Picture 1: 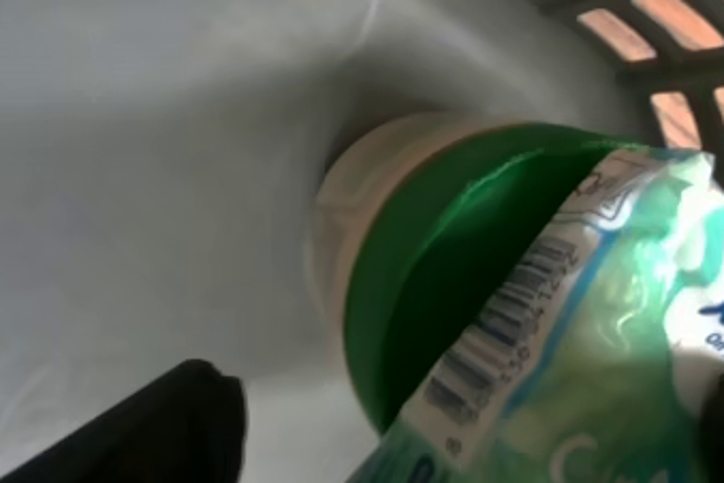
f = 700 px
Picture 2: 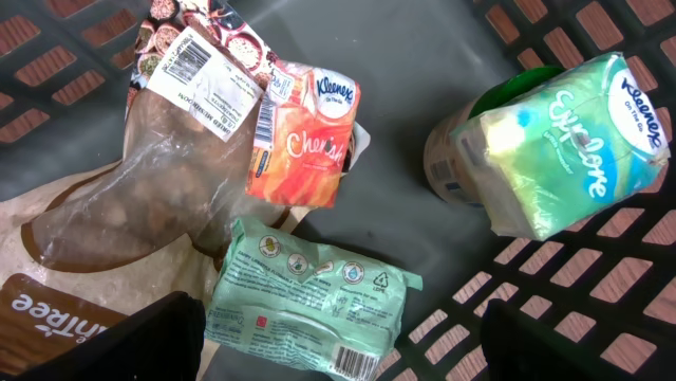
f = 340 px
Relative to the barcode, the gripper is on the right.
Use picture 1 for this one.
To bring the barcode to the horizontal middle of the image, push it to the left.
